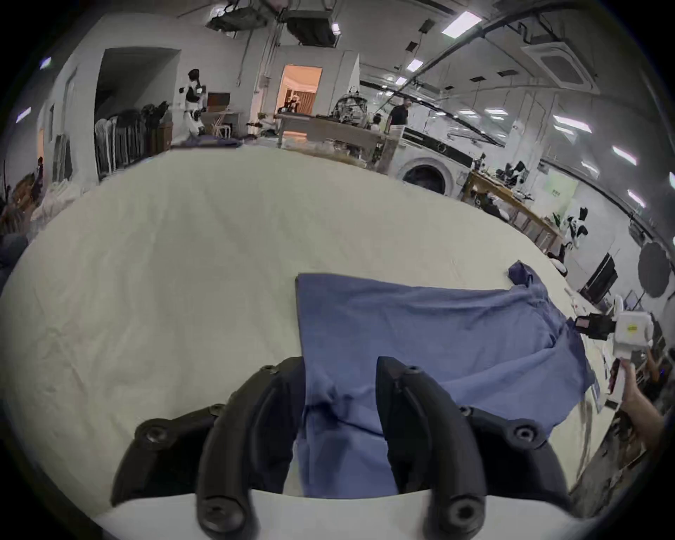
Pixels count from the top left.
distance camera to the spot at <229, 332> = 15.7 centimeters.
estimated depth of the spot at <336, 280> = 22.9 centimeters.
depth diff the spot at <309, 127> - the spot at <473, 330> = 95.0 centimeters.
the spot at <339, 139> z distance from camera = 128.1 centimeters.
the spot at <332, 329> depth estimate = 18.6 centimeters.
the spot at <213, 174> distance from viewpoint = 39.3 centimeters.
